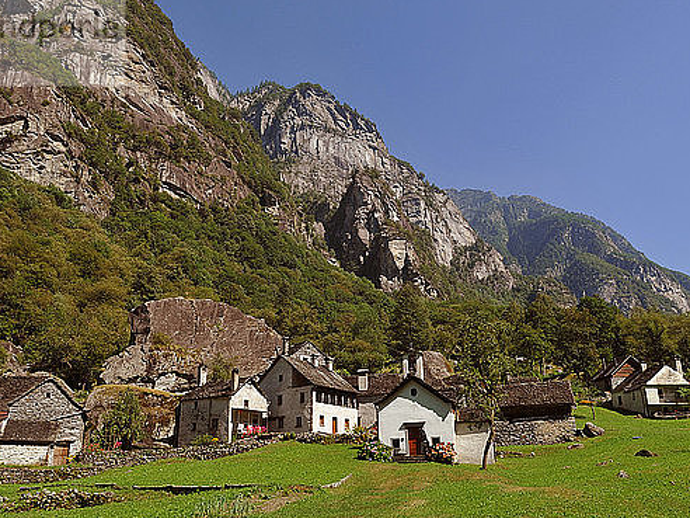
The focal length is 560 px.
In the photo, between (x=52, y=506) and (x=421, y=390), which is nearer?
(x=52, y=506)

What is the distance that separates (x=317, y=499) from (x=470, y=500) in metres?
6.80

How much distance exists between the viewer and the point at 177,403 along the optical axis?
56.2 meters

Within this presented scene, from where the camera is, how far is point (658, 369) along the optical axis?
209ft

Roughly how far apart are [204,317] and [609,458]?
5795 cm

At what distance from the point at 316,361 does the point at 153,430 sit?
2233 centimetres

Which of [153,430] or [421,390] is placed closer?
[421,390]

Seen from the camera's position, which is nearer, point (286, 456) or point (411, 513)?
point (411, 513)

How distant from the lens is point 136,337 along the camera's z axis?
72582 millimetres

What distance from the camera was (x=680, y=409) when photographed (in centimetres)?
5821

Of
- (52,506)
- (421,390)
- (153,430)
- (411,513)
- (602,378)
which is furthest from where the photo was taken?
(602,378)

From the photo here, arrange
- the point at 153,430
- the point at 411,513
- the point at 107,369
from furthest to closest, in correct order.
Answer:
the point at 107,369
the point at 153,430
the point at 411,513

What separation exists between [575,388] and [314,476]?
5669 cm

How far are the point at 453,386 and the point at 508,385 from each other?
16036 mm

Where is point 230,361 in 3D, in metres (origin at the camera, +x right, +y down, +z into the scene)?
(-15.81, 14.18, 76.70)

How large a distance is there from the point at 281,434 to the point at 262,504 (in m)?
24.0

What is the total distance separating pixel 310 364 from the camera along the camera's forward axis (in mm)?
62207

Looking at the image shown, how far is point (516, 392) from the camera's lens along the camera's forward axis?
154 feet

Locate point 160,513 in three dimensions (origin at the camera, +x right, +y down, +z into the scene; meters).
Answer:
(-7.34, 10.11, 21.99)

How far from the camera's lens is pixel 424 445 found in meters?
40.0

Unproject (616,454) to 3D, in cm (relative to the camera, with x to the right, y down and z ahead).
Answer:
(1692, 1218, 3501)

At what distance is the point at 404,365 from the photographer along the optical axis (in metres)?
62.6

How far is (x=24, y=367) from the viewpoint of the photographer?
66053 mm
